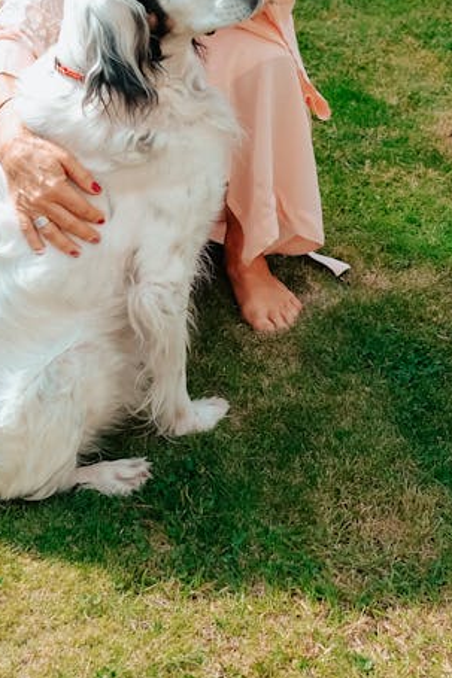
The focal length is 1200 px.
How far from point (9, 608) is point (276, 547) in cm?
60

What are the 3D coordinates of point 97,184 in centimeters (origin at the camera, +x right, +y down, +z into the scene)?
(-28, -34, 262)

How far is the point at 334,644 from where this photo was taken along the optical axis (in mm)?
2578

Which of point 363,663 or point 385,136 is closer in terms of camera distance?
point 363,663

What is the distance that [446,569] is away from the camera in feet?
8.92

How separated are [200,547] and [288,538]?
0.20 metres

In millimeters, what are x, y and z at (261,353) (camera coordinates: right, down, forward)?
(97, 38, 3335)

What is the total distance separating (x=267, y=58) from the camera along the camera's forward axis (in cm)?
318

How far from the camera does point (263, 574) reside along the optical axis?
2.73 m

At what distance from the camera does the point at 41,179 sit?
2.54m

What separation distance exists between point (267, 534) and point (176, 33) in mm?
1151

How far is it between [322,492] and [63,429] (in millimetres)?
637

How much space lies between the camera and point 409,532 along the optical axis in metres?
2.80

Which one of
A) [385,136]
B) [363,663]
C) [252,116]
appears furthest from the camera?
[385,136]

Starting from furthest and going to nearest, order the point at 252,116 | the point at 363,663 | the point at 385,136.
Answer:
the point at 385,136
the point at 252,116
the point at 363,663

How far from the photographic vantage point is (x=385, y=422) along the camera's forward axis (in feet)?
10.2

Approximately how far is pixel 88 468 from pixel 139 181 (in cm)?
73

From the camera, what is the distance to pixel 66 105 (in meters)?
2.58

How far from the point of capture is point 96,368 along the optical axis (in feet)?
9.18

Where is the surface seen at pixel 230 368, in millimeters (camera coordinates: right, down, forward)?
(11, 78, 3294)

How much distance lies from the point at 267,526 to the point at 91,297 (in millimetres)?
668

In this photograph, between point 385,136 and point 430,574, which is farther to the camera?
point 385,136

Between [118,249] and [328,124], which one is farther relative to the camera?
[328,124]
